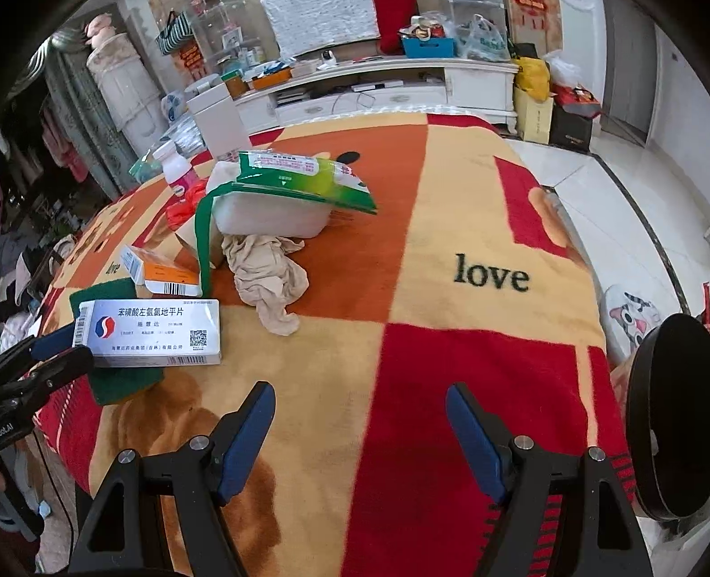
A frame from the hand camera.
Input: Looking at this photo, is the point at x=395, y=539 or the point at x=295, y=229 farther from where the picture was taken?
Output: The point at x=295, y=229.
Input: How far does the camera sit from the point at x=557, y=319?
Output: 14.5 centimeters.
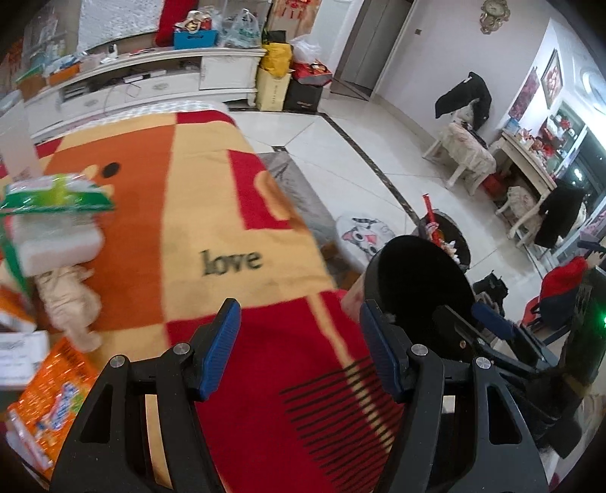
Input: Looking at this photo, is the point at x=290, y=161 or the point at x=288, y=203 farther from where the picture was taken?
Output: The point at x=290, y=161.
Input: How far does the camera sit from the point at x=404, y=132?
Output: 221.5 centimeters.
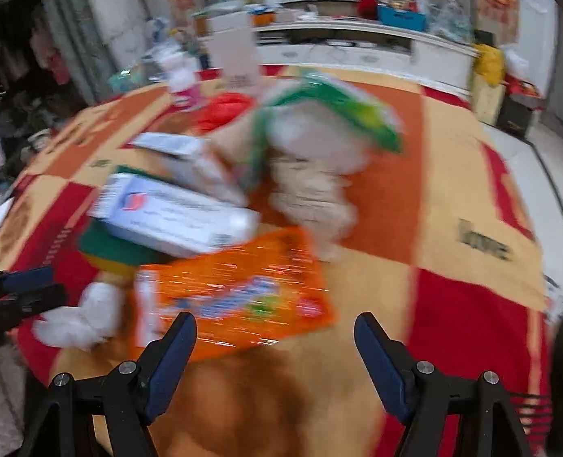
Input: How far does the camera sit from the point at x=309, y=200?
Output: 16.4 centimeters.
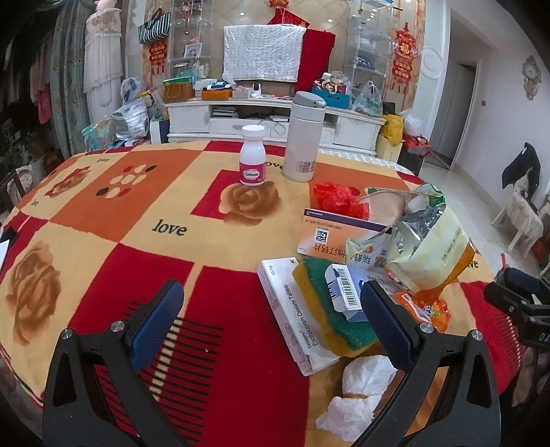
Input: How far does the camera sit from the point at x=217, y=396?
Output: 13.1 centimeters.
